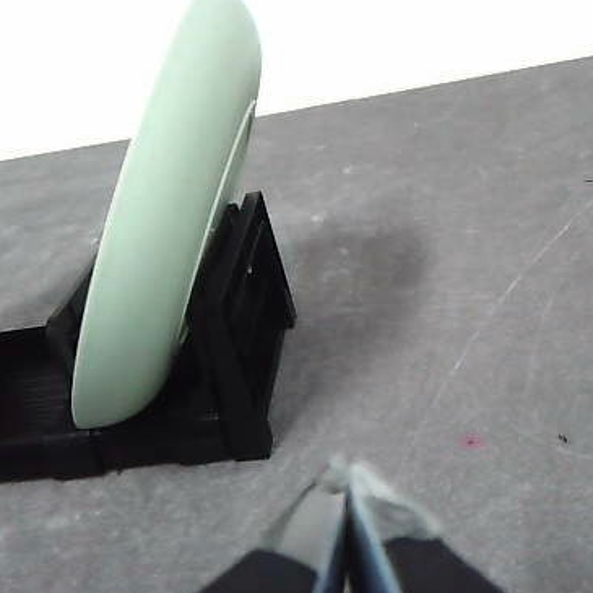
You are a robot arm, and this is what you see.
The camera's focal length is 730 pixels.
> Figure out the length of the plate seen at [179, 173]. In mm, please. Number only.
174
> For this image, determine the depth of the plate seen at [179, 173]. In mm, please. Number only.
237
